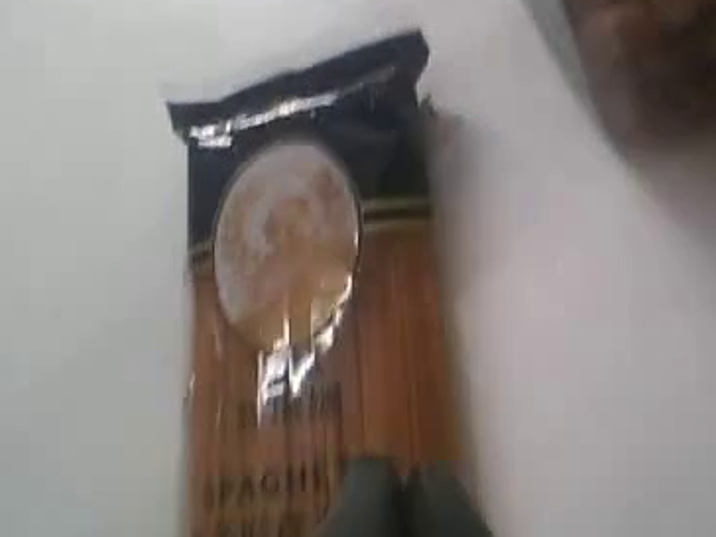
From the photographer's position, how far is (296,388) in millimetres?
288

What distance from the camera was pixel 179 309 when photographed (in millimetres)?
350

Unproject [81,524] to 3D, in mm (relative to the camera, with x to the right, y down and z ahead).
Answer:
(-92, 85, 328)

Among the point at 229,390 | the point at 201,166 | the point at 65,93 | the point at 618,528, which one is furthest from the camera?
the point at 65,93

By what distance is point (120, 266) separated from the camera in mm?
368

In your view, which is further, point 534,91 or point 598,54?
point 534,91

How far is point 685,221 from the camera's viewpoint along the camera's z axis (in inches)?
11.48

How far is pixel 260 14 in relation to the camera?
15.56 inches

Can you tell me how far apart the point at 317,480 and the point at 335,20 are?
0.188m

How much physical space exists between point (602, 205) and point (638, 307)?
0.121 ft

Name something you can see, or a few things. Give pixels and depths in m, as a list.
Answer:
- spaghetti (298, 378): 0.288 m

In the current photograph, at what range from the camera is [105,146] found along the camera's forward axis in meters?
0.397

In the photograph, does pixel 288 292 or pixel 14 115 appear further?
pixel 14 115

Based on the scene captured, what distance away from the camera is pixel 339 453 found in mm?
276

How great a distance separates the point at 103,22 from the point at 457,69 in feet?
0.560

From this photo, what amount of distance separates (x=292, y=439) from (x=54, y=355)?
0.406 feet

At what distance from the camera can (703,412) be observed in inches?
10.54

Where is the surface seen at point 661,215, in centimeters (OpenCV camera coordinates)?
(9.4, -1.6, 29.5)
